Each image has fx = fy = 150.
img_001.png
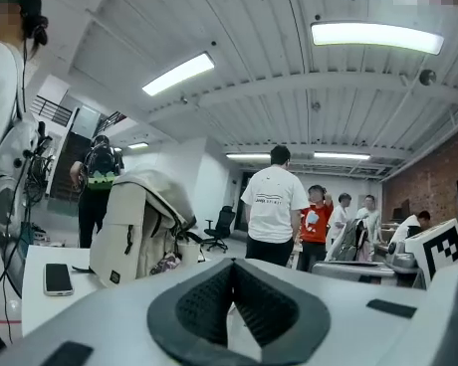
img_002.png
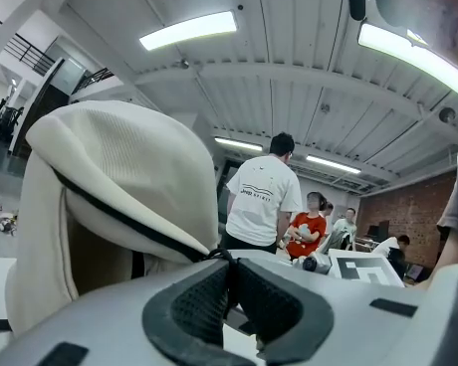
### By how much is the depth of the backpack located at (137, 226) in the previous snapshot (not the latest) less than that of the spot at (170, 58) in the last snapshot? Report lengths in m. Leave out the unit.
1.57

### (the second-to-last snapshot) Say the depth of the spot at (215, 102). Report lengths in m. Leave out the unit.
2.26

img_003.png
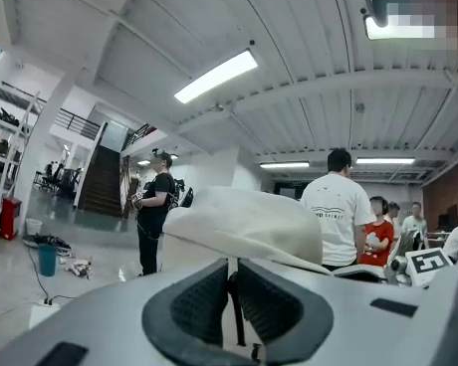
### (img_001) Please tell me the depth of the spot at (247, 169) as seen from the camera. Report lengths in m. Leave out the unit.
4.98

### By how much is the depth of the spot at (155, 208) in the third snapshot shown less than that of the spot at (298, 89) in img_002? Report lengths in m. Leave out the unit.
0.33

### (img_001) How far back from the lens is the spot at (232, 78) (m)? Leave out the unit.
1.94

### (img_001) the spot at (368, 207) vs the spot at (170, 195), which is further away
spot at (368, 207)

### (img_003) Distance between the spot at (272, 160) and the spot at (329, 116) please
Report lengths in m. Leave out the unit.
1.92

